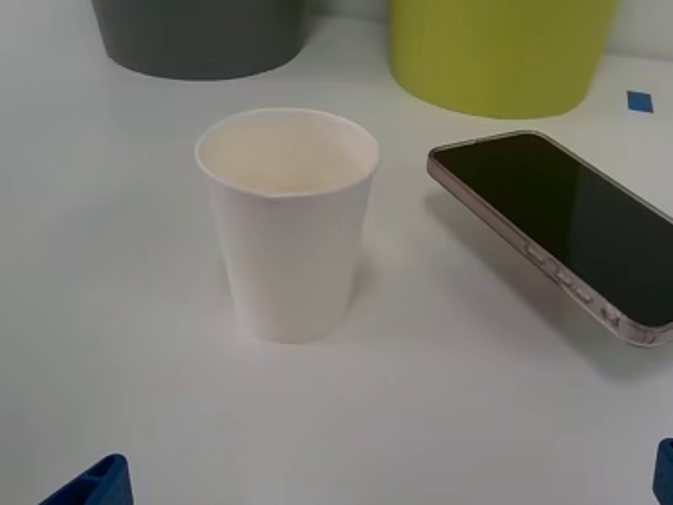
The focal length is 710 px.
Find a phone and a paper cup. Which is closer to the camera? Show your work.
Phone: at (630, 266), depth ≈ 31.1 cm
Paper cup: at (288, 210), depth ≈ 25.7 cm
Compare the depths: 25.7 < 31.1
Answer: paper cup
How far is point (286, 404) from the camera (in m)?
0.282
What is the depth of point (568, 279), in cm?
30.2
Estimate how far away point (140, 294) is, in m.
0.328
